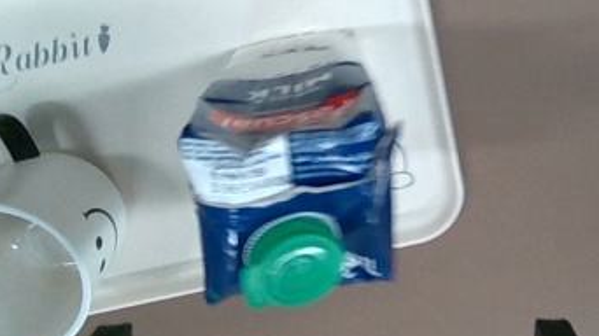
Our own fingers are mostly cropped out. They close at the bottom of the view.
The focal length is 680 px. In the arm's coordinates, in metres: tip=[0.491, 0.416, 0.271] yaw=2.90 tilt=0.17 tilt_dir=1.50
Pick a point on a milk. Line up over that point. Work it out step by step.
Milk: at (289, 170)
Where the gripper would land: (341, 144)
Gap right in the image ≈ -0.021 m
Gap up in the image ≈ -0.009 m
Image right, in the arm's axes = (cos(yaw), sin(yaw)) = (cos(2.90), sin(2.90)) = (-0.971, 0.239)
Image up, in the arm's axes = (-sin(yaw), cos(yaw)) = (-0.239, -0.971)
Move = gap right × image right + gap up × image up = -0.021 × (-0.971, 0.239) + (-0.009) × (-0.239, -0.971) = (0.023, 0.004) m
Goal = tip + move = (0.491, 0.416) + (0.023, 0.004) = (0.514, 0.420) m
Distance to move = √(0.023² + 0.004²) = 0.023 m
Already lined up (within 0.02 m)? 0.023 ≥ 0.02, so no
